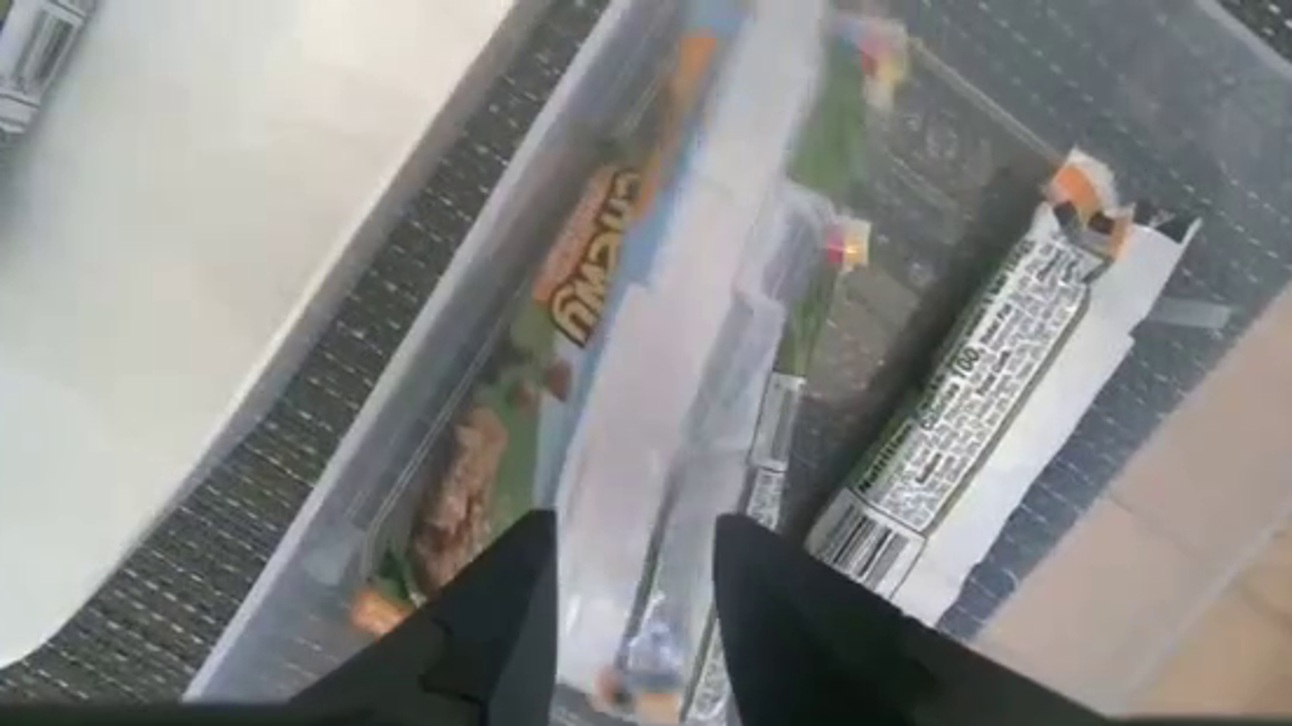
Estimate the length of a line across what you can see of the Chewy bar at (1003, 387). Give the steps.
Actual size ≈ 3.3 cm
Opposite edges: (943, 346), (1069, 432)
Size in pixels = √((1069 - 943)² + (432 - 346)²) = 153 px
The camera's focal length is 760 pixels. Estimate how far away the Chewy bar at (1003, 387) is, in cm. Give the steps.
Distance from the camera = focal length × actual size / size in pixels = 760 × 3.3 / 153 = 16.4 cm
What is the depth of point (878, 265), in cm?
17.1
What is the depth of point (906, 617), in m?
0.069
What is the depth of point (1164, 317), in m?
0.175
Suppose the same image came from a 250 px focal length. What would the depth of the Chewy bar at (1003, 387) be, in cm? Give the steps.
Distance from the camera = focal length × actual size / size in pixels = 250 × 3.3 / 153 = 5.4 cm
